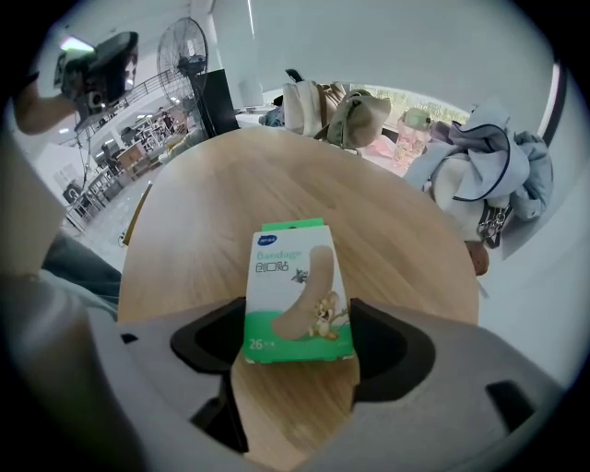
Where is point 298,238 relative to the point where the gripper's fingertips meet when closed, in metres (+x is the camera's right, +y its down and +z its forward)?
(0.008, -0.048, 0.006)

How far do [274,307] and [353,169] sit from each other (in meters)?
0.251

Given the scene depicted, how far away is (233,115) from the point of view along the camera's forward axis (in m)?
1.342

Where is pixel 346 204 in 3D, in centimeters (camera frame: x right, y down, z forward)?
(6.4, -3.7, 17.5)

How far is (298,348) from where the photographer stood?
0.067m

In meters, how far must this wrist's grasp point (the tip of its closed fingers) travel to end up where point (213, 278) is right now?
0.081

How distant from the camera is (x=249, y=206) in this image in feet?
0.622

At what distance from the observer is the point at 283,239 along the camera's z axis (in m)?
0.113

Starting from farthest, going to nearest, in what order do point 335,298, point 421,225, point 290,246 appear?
point 421,225
point 290,246
point 335,298

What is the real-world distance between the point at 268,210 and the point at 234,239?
5.7 cm

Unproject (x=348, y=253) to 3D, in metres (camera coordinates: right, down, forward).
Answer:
(0.050, 0.021, 0.131)

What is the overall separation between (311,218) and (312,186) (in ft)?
0.221

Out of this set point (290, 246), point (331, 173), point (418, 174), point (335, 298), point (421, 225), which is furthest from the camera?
point (418, 174)

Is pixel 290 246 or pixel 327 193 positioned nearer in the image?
pixel 290 246

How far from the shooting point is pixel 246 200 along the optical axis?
0.653ft

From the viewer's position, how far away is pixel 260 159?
29.2cm

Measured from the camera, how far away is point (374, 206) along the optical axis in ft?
0.550

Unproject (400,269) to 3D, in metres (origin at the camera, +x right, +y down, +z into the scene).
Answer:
(0.099, 0.036, 0.113)

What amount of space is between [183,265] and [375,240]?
0.222m

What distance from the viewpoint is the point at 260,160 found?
0.288m

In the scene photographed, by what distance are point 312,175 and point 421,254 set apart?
0.193m

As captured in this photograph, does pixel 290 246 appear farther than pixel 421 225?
No

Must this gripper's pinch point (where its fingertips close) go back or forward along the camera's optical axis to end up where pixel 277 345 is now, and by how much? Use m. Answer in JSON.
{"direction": "back", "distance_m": 0.038}

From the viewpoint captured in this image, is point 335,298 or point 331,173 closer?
point 335,298

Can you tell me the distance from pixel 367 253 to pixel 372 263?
11 millimetres

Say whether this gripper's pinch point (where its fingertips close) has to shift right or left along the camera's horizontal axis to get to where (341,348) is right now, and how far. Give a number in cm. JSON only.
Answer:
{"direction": "right", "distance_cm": 3.3}

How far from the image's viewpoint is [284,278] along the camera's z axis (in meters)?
0.096
